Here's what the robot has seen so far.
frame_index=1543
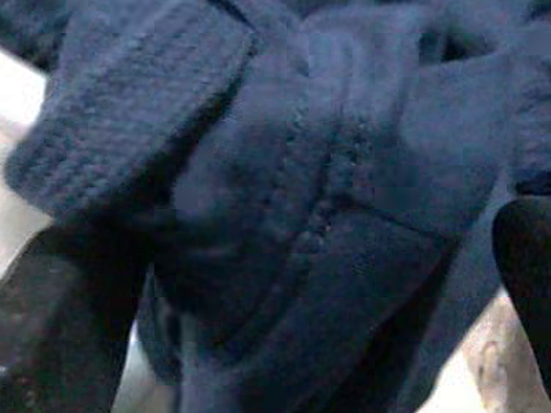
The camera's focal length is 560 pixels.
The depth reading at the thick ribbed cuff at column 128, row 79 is 7.0 centimetres.
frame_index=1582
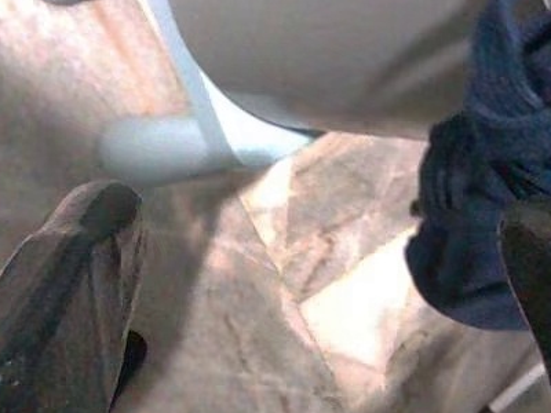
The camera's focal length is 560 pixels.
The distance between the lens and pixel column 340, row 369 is 88.4 centimetres.
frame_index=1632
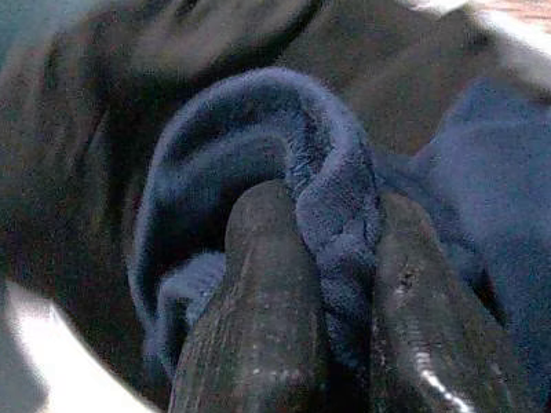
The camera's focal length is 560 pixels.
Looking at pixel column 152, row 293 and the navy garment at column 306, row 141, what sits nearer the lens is the navy garment at column 306, row 141.
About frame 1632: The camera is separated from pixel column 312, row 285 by 6.8 centimetres.
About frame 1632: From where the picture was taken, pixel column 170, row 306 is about 10.1 centimetres away.
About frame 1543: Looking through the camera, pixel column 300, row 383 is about 9.3 centimetres away.
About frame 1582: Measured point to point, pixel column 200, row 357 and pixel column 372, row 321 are 30.9 centimetres apart.
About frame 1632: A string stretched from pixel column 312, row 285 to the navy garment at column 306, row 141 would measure 2.9 centimetres.
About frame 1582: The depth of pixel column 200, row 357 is 73.7 centimetres.
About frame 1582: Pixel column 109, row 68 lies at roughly 61.8 centimetres from the camera.
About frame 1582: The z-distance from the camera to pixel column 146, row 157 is 55.1 centimetres.
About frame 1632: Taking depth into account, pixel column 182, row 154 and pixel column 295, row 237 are 4.0 centimetres apart.
